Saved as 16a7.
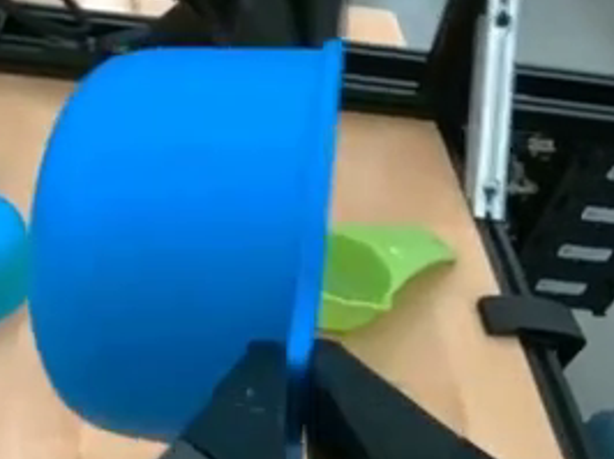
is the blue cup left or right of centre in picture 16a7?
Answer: left
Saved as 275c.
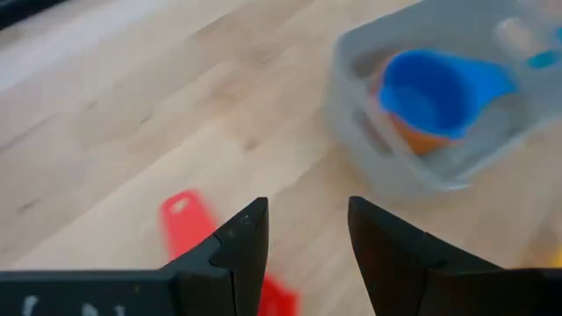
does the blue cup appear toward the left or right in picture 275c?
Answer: right
